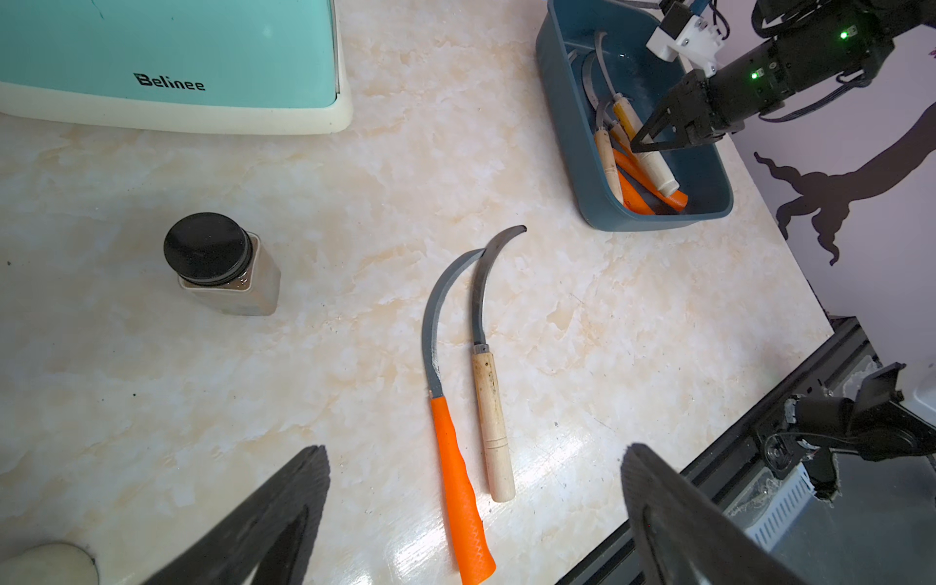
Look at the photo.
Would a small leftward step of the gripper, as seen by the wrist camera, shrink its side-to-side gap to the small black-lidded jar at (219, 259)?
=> yes
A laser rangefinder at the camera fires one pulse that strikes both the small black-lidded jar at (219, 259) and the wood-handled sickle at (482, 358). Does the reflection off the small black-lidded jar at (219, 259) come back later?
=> no
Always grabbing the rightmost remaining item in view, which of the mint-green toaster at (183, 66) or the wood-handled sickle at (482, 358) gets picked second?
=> the mint-green toaster
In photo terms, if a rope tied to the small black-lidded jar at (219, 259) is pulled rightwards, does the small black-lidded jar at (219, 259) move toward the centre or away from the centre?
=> toward the centre
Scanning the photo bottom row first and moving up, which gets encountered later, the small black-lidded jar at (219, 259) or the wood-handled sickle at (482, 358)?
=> the small black-lidded jar
